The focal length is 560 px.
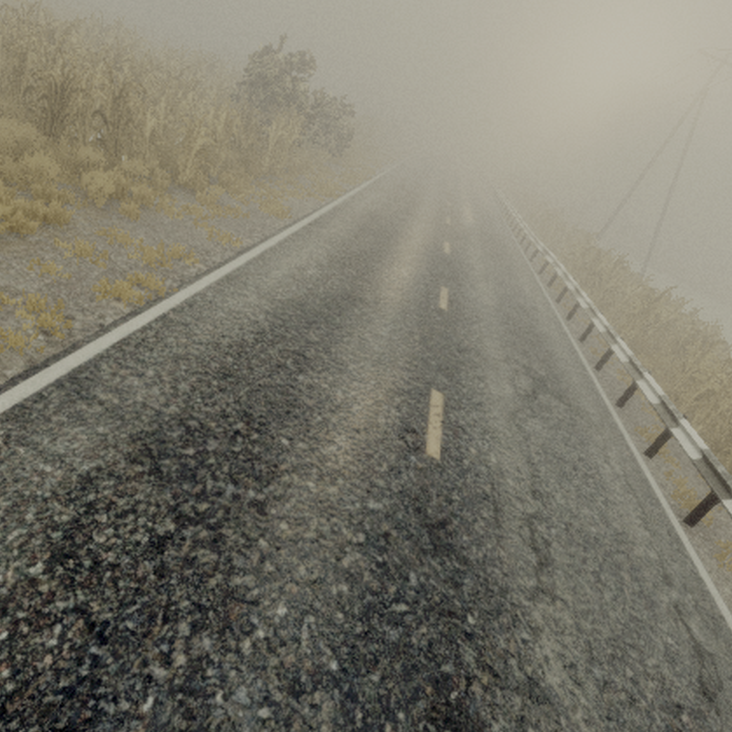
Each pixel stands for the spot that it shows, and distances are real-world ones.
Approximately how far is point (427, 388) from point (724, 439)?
25.7 feet

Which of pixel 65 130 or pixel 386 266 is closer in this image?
pixel 65 130

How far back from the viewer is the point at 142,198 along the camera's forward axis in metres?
9.97

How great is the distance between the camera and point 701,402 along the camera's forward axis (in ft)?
42.7

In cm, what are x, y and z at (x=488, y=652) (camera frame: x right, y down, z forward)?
(88, 211, 412)

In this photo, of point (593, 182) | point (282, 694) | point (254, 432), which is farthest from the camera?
point (593, 182)

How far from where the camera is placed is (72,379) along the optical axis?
4.73m

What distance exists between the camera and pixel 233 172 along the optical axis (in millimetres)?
14528

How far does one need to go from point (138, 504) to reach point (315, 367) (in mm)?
3361

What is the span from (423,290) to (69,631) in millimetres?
10240

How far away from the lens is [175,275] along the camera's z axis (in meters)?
8.01

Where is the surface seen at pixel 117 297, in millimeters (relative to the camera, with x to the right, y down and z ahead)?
(-3090, -843, 6669)

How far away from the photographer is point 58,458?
12.7 feet

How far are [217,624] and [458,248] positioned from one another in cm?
1661

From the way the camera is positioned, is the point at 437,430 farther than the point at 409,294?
No

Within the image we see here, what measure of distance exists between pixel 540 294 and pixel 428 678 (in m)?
16.2

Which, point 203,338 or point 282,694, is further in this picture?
point 203,338

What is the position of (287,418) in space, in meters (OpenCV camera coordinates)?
(-0.82, 0.54, 5.62)

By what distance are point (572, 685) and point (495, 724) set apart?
0.95m

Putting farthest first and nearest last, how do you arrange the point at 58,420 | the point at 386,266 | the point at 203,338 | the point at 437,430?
the point at 386,266 → the point at 437,430 → the point at 203,338 → the point at 58,420

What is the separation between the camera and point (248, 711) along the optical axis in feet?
9.53

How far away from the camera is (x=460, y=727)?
3460mm

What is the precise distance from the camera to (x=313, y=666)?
3.33 meters
